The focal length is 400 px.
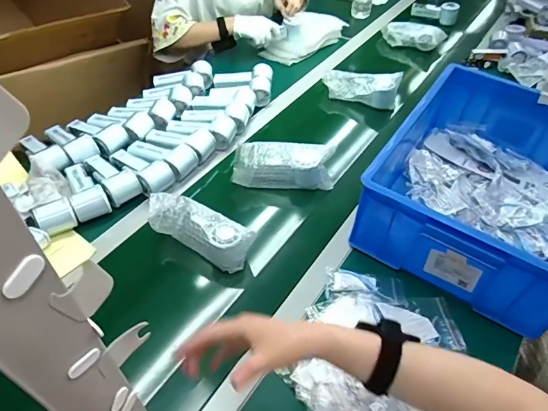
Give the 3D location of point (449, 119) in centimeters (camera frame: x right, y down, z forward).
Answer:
(41.0, -20.1, 94.6)

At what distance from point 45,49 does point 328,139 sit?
2.729 feet

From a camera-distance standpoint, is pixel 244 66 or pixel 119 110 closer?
pixel 119 110

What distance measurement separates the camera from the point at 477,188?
80.3 centimetres

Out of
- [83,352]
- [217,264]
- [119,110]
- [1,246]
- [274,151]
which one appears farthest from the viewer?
[119,110]

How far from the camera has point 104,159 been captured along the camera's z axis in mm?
837

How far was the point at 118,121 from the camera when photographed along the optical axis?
90.1 cm

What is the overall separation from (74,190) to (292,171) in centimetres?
42.6

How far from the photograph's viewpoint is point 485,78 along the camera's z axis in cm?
82.4

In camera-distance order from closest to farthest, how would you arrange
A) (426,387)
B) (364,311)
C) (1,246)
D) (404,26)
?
1. (1,246)
2. (426,387)
3. (364,311)
4. (404,26)

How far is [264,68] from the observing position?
3.429 feet

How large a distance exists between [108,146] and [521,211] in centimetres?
82.4

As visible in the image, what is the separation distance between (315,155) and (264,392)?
46.2 cm

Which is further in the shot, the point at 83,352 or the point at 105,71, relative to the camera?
the point at 105,71

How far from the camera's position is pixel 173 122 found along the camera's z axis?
0.936 m

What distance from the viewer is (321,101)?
43.78 inches

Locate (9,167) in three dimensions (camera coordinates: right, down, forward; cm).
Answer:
(-52.4, -7.5, 79.9)

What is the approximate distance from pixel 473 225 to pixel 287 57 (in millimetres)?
718

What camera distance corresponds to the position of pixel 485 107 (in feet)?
2.881

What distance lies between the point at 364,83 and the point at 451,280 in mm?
567

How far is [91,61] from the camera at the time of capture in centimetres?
117.5

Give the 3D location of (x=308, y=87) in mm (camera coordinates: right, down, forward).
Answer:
(93, -314, 1077)

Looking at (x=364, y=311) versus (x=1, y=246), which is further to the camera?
(x=364, y=311)
